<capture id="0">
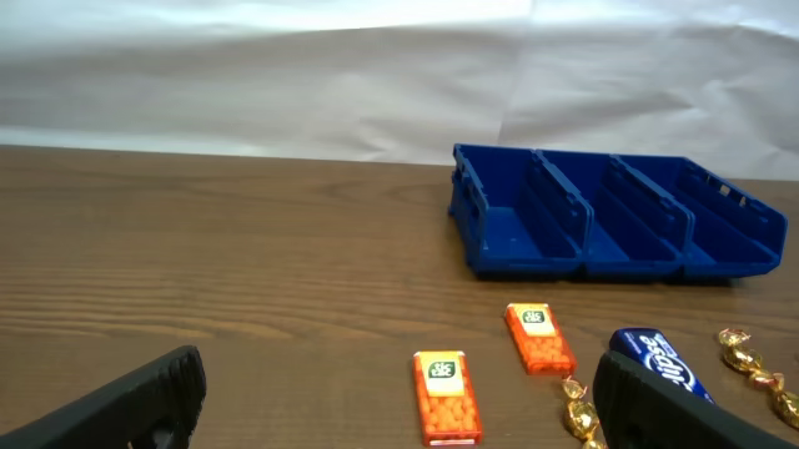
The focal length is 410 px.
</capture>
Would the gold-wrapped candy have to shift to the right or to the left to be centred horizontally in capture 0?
Left
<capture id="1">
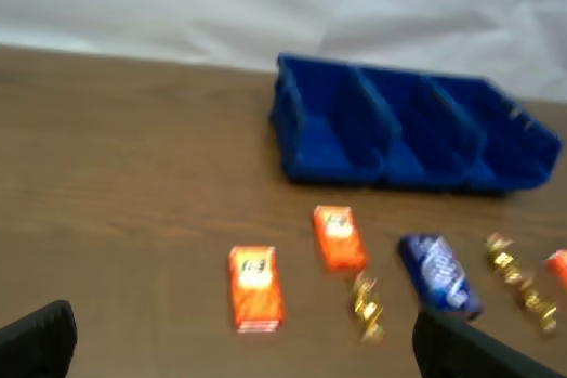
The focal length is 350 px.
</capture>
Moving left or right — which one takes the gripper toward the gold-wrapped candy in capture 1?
Right
